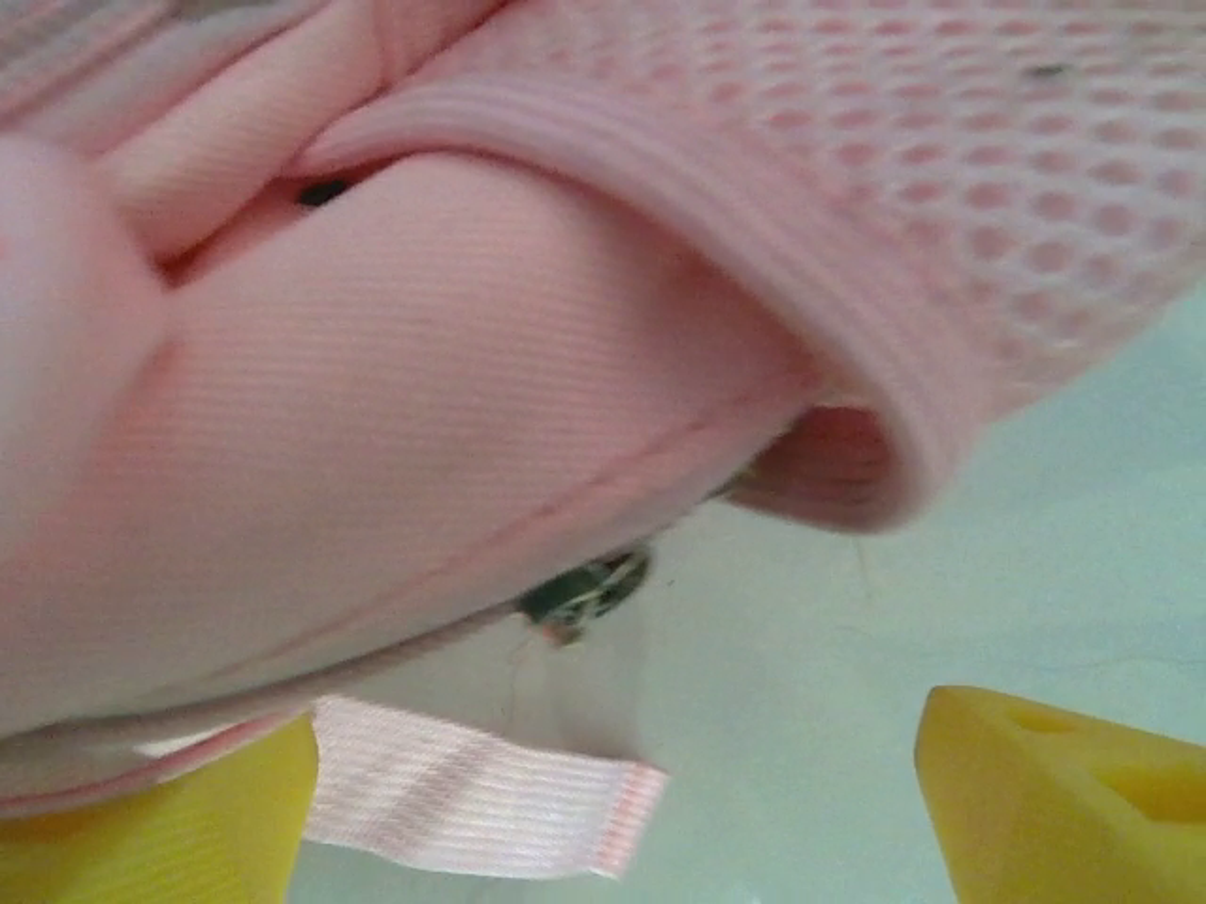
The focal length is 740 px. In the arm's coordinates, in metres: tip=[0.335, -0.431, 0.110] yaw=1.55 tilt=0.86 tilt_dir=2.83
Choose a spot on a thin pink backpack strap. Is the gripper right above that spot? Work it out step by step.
Thin pink backpack strap: at (421, 791)
Spot straight below the gripper: (503, 720)
Offset right in the image ≈ -0.018 m
Offset up in the image ≈ -0.014 m
Image right, in the arm's axes = (cos(yaw), sin(yaw)) = (cos(1.55), sin(1.55)) = (0.021, 1.000)
Image up, in the arm's axes = (-sin(yaw), cos(yaw)) = (-1.000, 0.021)
Move = offset right × image right + offset up × image up = -0.018 × (0.021, 1.000) + (-0.014) × (-1.000, 0.021) = (0.014, -0.018) m
Goal = tip + move = (0.335, -0.431) + (0.014, -0.018) = (0.349, -0.449) m
Length of the move = √(0.014² + (-0.018)²) = 0.023 m
Lined up (within 0.02 m)? 0.023 ≥ 0.02, so no
